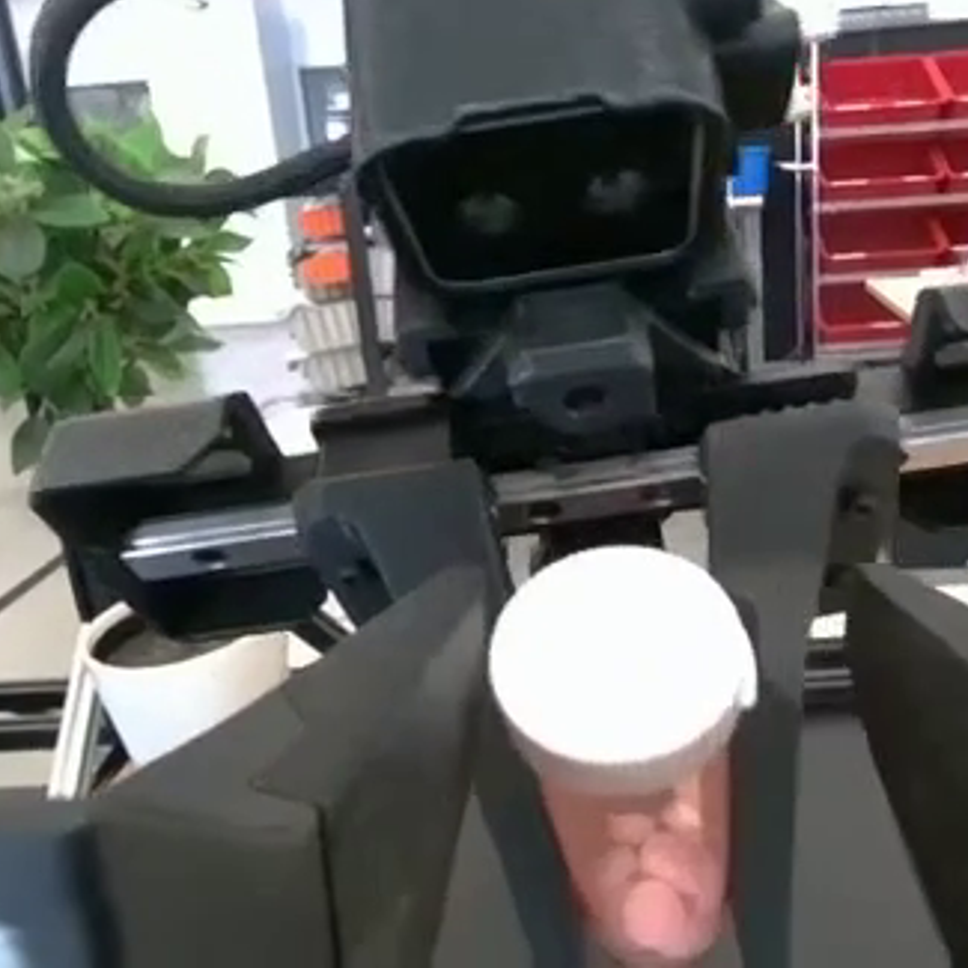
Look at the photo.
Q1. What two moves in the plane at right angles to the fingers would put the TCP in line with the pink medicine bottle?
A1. It needs 0.5 centimeters to the left and 0.1 centimeters down.

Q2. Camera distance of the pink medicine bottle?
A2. 9.8 centimeters from the camera.

